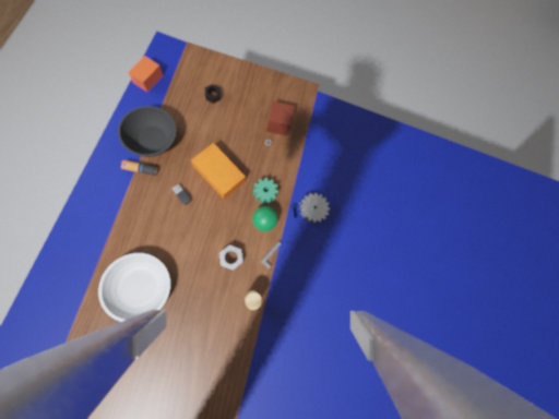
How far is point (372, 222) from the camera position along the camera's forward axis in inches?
18.75

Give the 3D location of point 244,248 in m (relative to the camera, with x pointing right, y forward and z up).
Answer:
(-0.056, 0.434, -0.061)

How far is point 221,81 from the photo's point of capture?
0.491 m

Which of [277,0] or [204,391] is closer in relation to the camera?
[204,391]

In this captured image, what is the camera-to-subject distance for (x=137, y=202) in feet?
1.396

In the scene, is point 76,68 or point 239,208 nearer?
point 239,208

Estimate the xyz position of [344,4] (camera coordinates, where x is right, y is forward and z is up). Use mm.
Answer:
(333, 1409, 1049)

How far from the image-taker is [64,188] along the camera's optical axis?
102.4cm

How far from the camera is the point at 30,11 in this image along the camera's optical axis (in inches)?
45.39

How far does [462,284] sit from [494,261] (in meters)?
0.080

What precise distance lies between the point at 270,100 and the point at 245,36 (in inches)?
39.50

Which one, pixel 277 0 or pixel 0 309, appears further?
pixel 277 0

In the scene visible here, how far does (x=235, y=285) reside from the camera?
0.421m

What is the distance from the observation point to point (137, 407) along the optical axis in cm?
36.9

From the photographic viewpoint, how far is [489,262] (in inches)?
19.39

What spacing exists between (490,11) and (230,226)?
2044 mm

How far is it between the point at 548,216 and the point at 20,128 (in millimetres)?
1625
